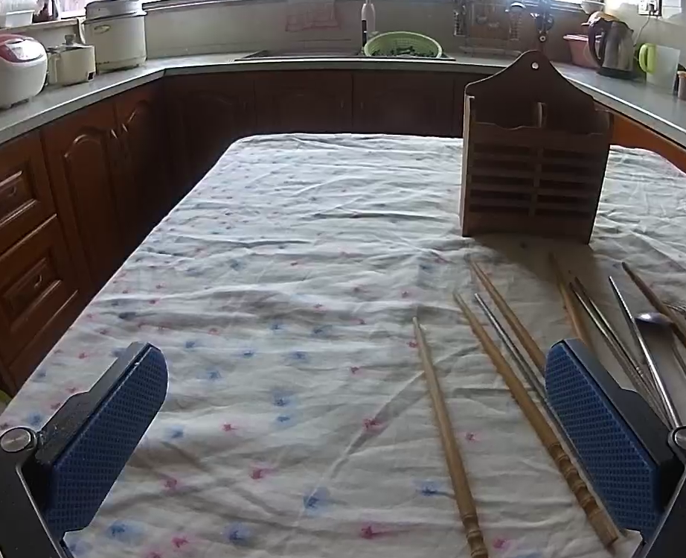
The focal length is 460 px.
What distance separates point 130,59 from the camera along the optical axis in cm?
154.6

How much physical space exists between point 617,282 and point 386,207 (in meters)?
0.262

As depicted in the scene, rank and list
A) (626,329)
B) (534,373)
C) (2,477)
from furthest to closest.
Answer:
(626,329), (534,373), (2,477)

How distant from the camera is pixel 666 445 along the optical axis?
0.214 ft

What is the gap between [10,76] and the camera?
2.994ft

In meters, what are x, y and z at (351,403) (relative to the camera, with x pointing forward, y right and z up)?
(0.270, 0.005, -0.075)

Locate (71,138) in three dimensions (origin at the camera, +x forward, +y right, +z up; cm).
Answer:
(104.9, -74.1, 35.2)

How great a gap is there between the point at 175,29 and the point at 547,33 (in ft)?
5.797

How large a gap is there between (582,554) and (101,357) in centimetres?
32.2

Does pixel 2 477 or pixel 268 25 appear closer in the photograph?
pixel 2 477

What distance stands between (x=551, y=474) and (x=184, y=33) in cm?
233.2

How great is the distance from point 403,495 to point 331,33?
80.18 inches

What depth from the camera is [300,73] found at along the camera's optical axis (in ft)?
4.802

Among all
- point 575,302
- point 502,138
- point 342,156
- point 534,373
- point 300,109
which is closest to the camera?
point 534,373

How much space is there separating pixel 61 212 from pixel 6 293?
29.1 cm

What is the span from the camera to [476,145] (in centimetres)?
40.5

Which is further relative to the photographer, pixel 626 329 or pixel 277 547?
pixel 626 329

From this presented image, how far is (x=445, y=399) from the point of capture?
0.895 ft

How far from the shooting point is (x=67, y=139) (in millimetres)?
1027

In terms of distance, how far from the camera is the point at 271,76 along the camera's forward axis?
58.04 inches

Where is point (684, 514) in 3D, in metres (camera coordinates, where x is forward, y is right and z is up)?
(0.049, 0.051, -0.039)

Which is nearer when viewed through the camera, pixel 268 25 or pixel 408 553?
pixel 408 553

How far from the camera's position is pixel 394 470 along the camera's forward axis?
0.754 feet
